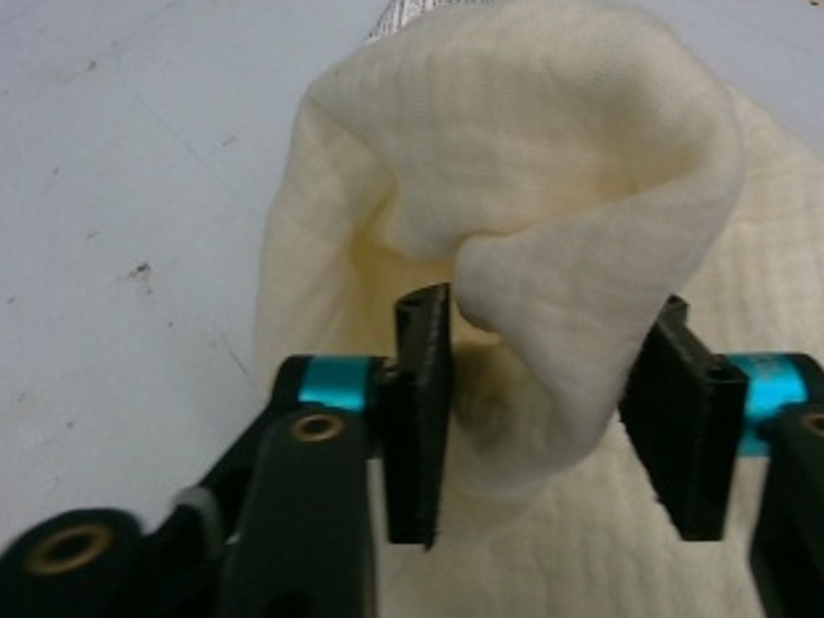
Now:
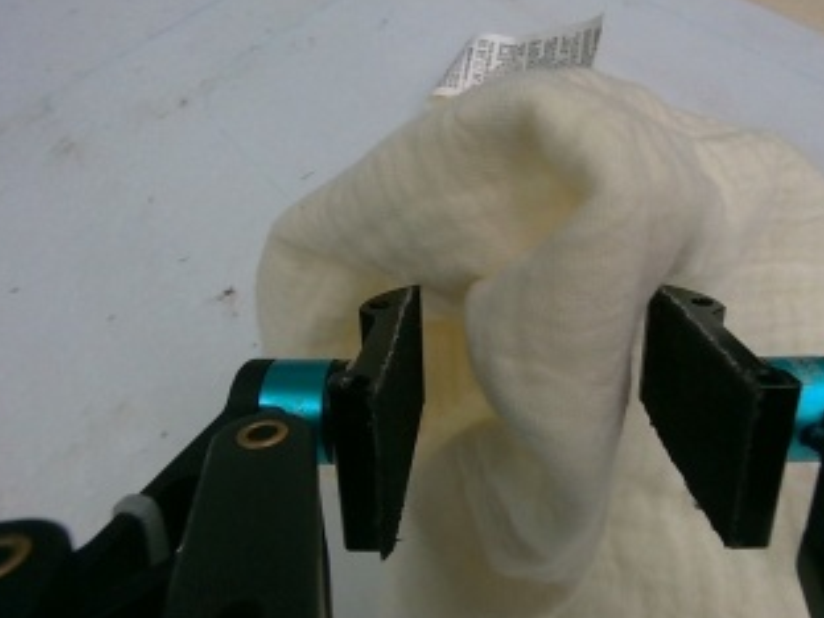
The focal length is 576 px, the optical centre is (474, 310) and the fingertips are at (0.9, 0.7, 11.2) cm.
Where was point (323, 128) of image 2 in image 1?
[247, 88]
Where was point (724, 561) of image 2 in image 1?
[673, 544]
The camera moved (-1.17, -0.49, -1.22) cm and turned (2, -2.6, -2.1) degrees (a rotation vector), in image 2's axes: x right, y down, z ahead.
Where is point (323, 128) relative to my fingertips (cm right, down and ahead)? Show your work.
Same point in image 1: (247, 88)
Lens distortion: small
Without the rotation = (247, 88) rotated by (-2, 2.6, 2.1) degrees = (287, 107)
Disparity in x = 287 − 323 = -36 px
Pixels from centre = 287 − 474 = -187 px
Depth = (focal length × move right − pixels from centre × move ahead) / disparity = (576 × (-1.17) − (-187) × (-1.22)) / (-36) = (-673.92 − 228.14) / (-36) = -902.06 / (-36) = 25.1 cm
Right of the camera = (x − centre x) × depth / focal length = (323 − 474) × 25.1 / 576 = -6.6 cm
Down from the camera = (y − centre y) × depth / focal length = (128 − 310) × 25.1 / 576 = -7.9 cm
From the fingertips = (right, down, depth) − fingertips = (-6.6, -7.9, 25.1) − (0.9, 0.7, 11.2) = (-7.5, -8.6, 13.9) cm
Between the fingers? no
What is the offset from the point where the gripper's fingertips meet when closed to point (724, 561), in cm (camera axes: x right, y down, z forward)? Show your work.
Same point in image 1: (673, 544)
Lens distortion: small
Without the rotation = (673, 544) rotated by (-2, 2.6, 2.1) degrees = (697, 580)
Disparity in x = 697 − 724 = -27 px
Pixels from centre = 697 − 474 = 223 px
Depth = (focal length × move right − pixels from centre × move ahead) / disparity = (576 × (-1.17) − 223 × (-1.22)) / (-27) = (-673.92 − (-272.06)) / (-27) = -401.86 / (-27) = 14.9 cm
Right of the camera = (x − centre x) × depth / focal length = (724 − 474) × 14.9 / 576 = 6.5 cm
Down from the camera = (y − centre y) × depth / focal length = (561 − 310) × 14.9 / 576 = 6.5 cm
From the fingertips = (right, down, depth) − fingertips = (6.5, 6.5, 14.9) − (0.9, 0.7, 11.2) = (5.6, 5.8, 3.7) cm
Between the fingers? no
